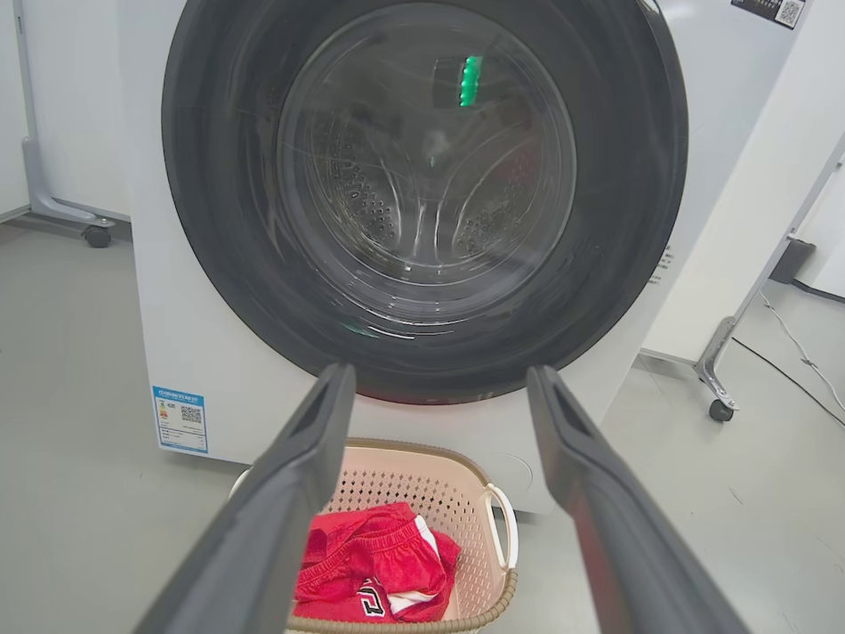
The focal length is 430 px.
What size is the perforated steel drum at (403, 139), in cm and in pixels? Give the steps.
Real span ≈ 29.4 cm
Edges: (316, 52), (533, 270)
Span in the image = √((533 − 316)² + (270 − 52)²) = 308 px
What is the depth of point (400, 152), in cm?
44.2
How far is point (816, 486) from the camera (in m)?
1.05
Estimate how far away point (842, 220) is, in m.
2.48
